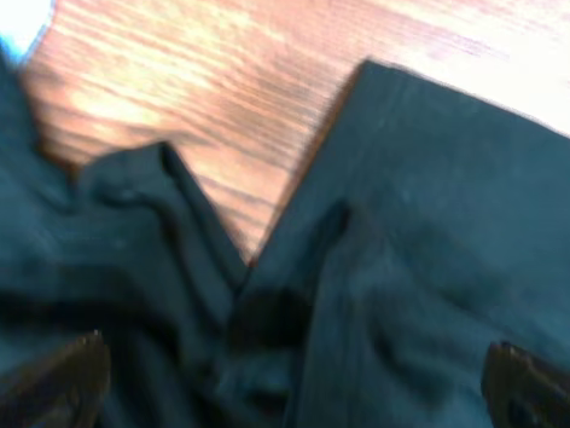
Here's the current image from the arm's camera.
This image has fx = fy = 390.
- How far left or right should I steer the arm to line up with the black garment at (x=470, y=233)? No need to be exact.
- 8 cm right
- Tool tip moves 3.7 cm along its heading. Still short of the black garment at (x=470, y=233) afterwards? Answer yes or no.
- yes
